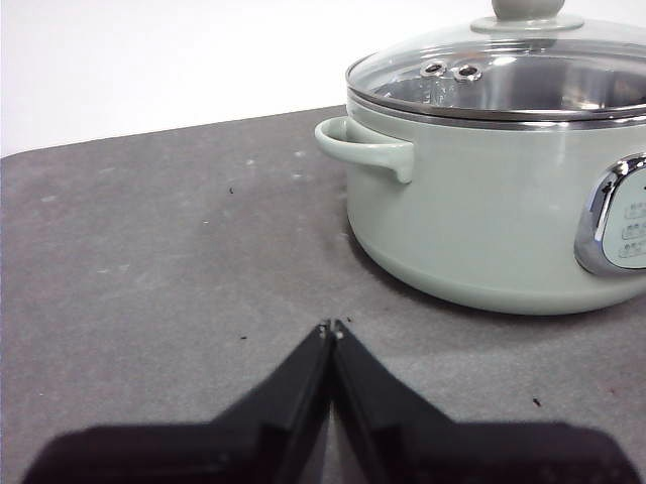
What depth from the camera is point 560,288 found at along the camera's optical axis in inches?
10.36

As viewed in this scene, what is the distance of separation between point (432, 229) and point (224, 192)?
312mm

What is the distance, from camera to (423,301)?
0.326 metres

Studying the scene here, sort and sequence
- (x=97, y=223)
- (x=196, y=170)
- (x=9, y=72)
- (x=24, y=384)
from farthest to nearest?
(x=9, y=72) > (x=196, y=170) > (x=97, y=223) > (x=24, y=384)

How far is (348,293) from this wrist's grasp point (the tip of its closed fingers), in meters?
0.211

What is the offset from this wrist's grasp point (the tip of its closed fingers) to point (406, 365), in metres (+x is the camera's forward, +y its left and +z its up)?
(0.145, -0.046, -0.048)

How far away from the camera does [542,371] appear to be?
263 mm

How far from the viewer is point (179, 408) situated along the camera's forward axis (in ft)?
0.872

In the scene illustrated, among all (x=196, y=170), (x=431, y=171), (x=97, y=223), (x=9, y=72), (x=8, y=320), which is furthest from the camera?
(x=9, y=72)

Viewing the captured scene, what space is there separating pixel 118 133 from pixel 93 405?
22.68 inches

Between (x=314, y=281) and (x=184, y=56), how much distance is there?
516 millimetres

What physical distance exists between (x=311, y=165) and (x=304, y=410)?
1.632 ft

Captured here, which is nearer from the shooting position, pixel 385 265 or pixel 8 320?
pixel 385 265

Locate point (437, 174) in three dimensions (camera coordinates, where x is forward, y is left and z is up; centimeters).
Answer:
(25.6, -6.0, 3.8)

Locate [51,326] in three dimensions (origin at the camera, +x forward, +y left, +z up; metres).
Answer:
(0.339, 0.205, -0.062)

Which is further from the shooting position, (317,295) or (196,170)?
(196,170)

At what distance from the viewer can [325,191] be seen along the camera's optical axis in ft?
1.637

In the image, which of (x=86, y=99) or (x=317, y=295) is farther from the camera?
(x=86, y=99)

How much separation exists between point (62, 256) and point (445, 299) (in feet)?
1.135

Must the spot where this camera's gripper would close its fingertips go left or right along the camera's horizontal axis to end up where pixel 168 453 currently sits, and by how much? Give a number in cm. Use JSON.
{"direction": "left", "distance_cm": 1.9}

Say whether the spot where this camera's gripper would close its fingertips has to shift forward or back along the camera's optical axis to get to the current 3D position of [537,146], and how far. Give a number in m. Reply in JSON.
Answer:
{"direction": "forward", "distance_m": 0.094}

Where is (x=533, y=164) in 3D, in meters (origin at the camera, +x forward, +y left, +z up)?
(0.231, -0.102, 0.039)

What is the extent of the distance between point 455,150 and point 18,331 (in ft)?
1.084

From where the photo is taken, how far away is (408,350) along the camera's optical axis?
28.7 cm

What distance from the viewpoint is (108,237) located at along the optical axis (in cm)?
45.2

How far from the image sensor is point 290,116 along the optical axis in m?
0.750

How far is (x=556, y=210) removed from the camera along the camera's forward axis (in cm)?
23.9
